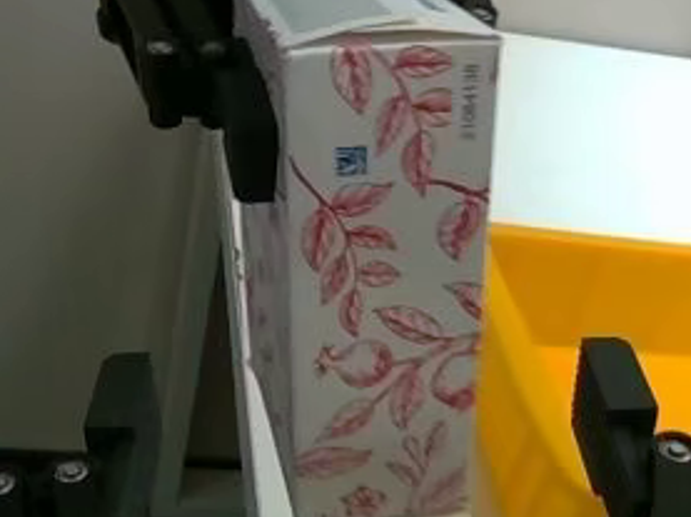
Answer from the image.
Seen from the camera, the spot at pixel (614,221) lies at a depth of 67.0 centimetres.
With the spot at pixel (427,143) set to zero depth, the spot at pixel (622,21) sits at 78.1 centimetres.
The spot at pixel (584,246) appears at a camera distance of 48.0 centimetres.
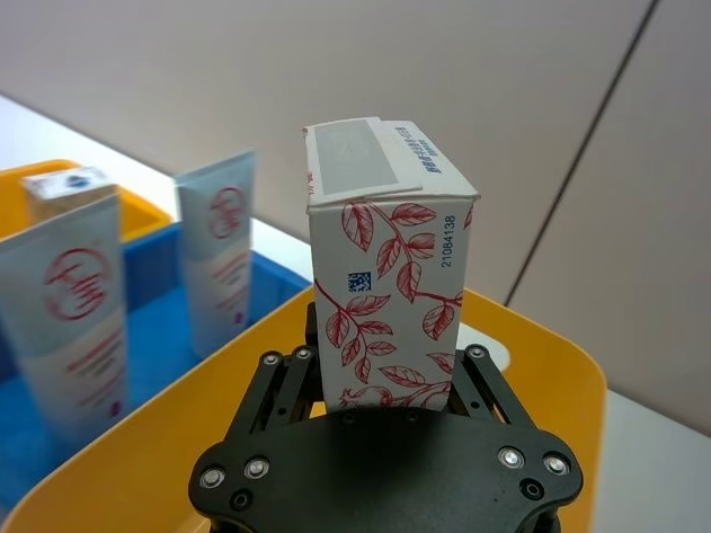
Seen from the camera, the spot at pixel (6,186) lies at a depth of 42.2 centimetres.
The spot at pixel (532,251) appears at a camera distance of 43.5 centimetres.
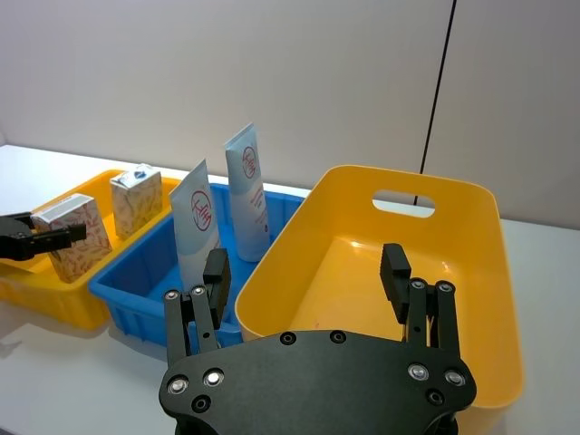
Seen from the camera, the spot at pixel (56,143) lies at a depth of 78.1 centimetres.
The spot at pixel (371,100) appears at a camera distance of 53.5 centimetres.
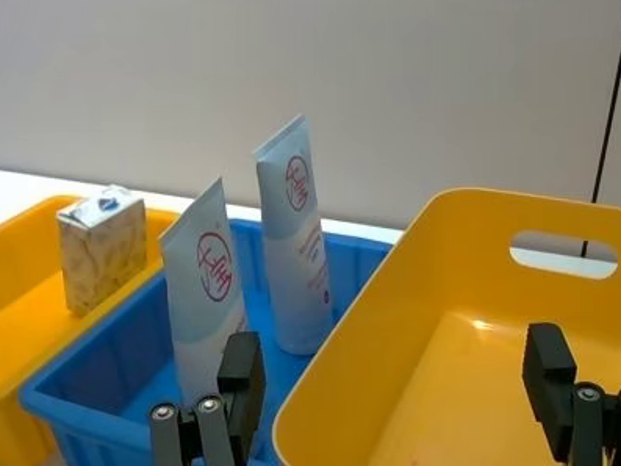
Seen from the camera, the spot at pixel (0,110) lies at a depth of 78.0 centimetres.
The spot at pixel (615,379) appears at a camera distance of 40.9 centimetres.
